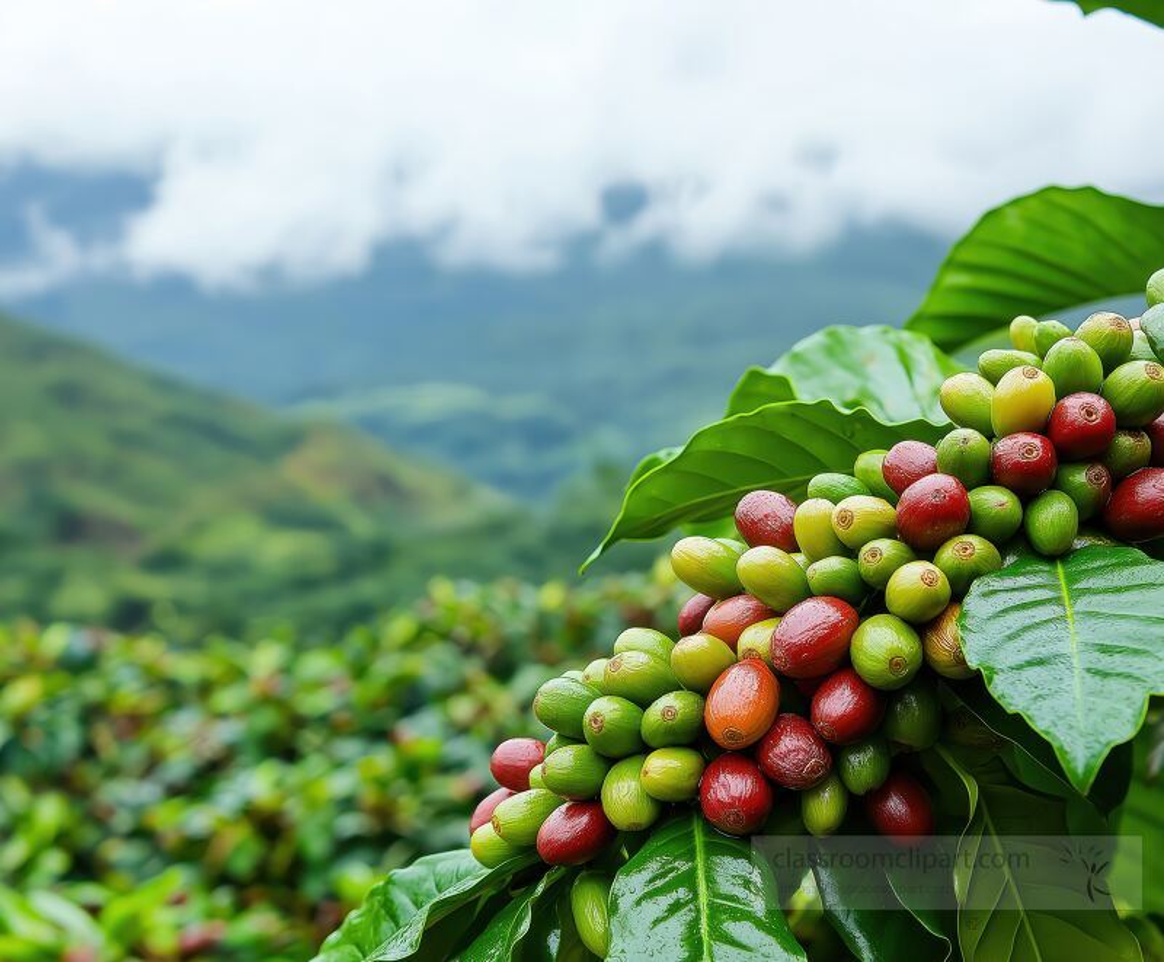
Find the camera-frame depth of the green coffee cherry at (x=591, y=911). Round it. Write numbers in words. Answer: eleven inches
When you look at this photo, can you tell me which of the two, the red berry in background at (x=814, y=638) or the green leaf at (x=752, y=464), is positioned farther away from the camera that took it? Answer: the green leaf
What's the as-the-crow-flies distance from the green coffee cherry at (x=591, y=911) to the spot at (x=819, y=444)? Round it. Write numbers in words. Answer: four inches
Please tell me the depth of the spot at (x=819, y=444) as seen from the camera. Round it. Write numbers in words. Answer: thirteen inches
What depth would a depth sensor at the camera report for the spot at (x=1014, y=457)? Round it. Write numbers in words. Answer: eleven inches
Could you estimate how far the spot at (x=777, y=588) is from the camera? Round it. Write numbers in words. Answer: eleven inches
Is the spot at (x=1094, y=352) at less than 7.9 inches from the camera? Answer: no
